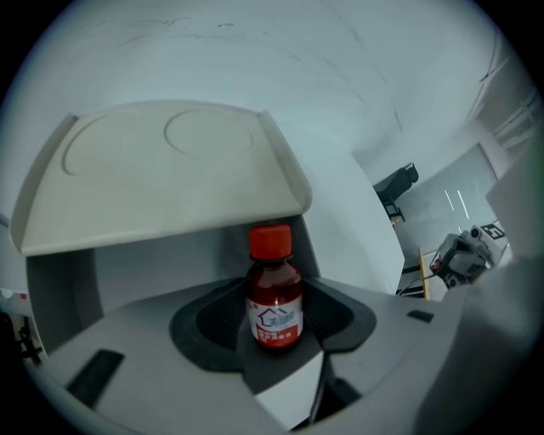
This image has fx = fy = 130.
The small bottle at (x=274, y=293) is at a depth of 8.2 cm.
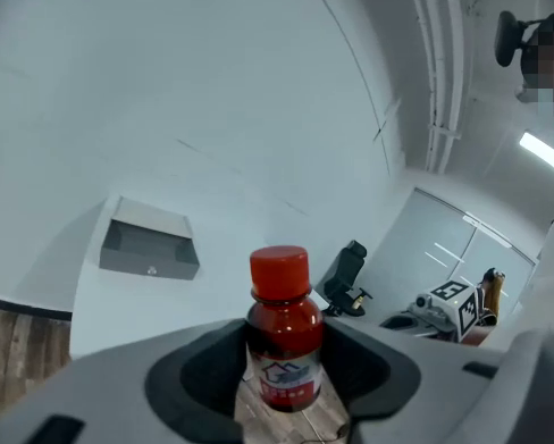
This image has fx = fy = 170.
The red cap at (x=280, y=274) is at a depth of 9.2 cm.
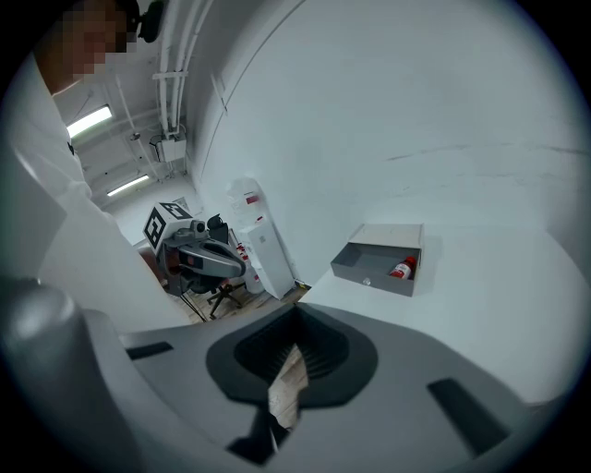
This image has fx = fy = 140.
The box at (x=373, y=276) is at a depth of 31.3 cm.
